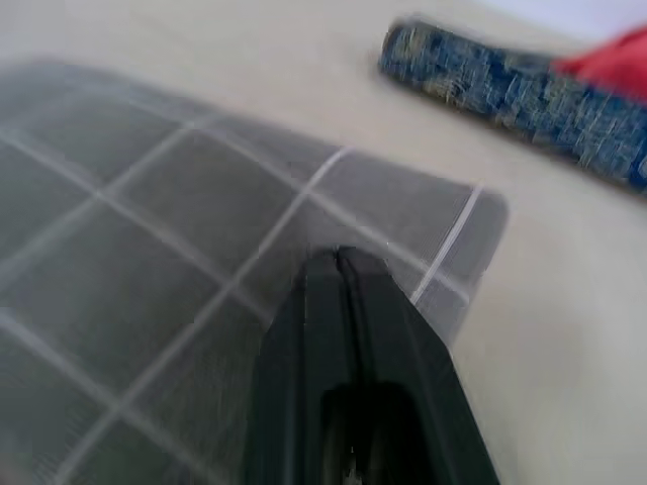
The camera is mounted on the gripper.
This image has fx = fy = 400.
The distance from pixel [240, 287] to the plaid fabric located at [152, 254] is 2.5 cm.
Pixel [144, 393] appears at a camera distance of 8.0 cm.
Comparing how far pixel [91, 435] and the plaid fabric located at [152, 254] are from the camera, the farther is the plaid fabric located at [152, 254].
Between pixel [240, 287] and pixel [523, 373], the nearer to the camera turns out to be pixel [240, 287].
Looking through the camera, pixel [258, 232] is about 10.6 cm away.
